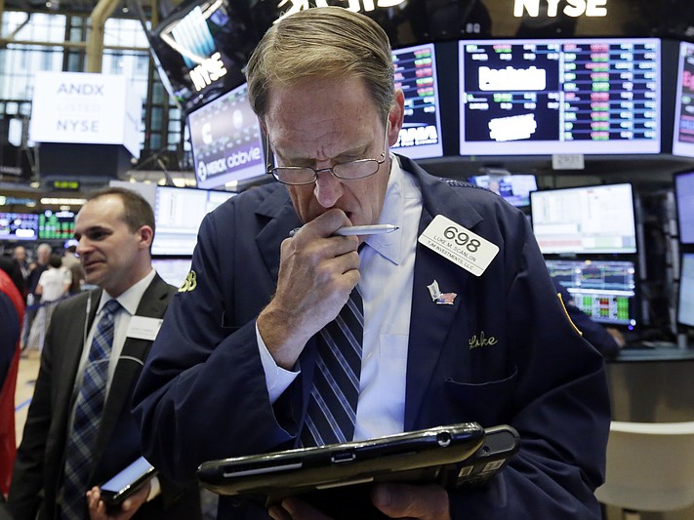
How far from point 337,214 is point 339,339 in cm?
24

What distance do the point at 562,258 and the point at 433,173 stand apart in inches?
41.0

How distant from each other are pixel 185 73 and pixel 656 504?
13.3ft

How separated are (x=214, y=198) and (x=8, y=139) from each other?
1120cm

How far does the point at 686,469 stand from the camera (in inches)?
80.0

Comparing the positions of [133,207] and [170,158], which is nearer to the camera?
[133,207]

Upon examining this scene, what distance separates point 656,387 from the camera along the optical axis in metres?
2.57

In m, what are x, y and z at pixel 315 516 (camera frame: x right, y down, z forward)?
(-0.04, 0.36, 0.71)

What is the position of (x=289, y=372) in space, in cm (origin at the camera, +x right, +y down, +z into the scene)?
(-9, 18, 80)

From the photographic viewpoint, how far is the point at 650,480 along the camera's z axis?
2.05 metres

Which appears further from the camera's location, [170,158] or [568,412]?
[170,158]

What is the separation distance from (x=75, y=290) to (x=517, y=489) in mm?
7685

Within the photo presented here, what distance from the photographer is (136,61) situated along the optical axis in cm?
1663

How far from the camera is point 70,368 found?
5.81 feet

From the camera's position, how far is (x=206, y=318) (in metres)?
0.92

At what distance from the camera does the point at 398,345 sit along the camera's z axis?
916 millimetres

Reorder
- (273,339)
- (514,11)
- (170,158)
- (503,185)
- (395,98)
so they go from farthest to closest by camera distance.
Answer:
(170,158), (503,185), (514,11), (395,98), (273,339)

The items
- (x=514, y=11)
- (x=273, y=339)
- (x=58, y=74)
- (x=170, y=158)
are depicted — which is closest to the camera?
(x=273, y=339)

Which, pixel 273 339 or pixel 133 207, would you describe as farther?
pixel 133 207

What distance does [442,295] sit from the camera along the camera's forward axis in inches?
36.4

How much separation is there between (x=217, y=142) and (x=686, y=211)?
3.21 m

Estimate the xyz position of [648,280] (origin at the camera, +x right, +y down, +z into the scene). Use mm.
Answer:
(2050, 139, 3496)

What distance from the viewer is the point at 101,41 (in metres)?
10.4
